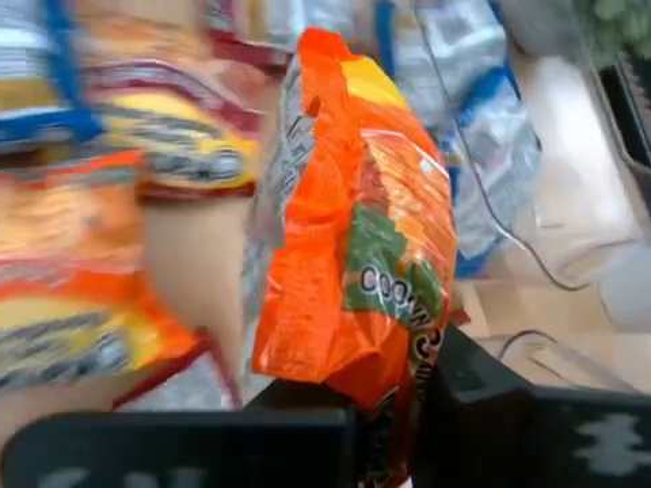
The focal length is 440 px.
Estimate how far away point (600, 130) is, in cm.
48.3
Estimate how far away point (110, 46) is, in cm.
23.7
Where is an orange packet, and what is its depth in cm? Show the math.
Pixel: (29, 311)
Edge pixels: (4, 174), (50, 382)
Apparent span = √((50 − 4)² + (382 − 174)²) = 213 px
Physical span ≈ 9.8 cm
Depth = focal length × physical span / apparent span = 440 × 9.8 / 213 = 20.2 cm
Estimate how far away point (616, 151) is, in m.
0.49
